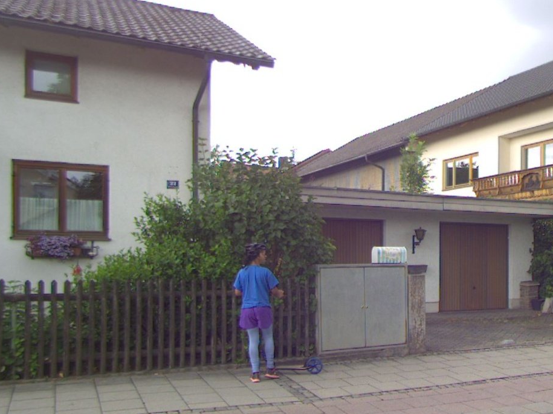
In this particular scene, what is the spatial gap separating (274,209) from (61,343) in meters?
2.89

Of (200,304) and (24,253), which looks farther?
(24,253)

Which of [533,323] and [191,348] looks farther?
[533,323]

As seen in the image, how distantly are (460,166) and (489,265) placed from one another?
44.2 ft

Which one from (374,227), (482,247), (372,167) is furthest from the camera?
(372,167)

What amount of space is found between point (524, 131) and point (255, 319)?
18.0 m

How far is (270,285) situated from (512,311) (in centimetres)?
920

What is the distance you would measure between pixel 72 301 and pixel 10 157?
4734 millimetres

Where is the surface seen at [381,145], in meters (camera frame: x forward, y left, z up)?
(28.88, -5.13, 2.94)

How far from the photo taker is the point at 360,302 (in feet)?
26.2

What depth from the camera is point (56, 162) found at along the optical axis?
36.9ft

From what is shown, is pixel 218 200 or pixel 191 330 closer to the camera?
pixel 191 330

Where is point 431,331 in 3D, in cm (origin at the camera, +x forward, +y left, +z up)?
(1023, -274, -213)

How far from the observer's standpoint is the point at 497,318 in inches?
479

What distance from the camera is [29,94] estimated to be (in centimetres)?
1104

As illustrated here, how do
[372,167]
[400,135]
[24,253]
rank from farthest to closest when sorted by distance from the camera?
[372,167] > [400,135] > [24,253]

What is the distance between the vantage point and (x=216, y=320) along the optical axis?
24.1 feet

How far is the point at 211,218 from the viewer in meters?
7.59

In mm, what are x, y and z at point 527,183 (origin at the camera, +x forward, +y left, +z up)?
(19017, -8421, 803)

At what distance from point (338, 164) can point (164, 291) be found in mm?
29311

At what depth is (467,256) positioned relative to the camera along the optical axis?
15.4 meters

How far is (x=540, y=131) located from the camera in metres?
20.7

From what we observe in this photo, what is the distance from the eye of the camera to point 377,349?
312 inches
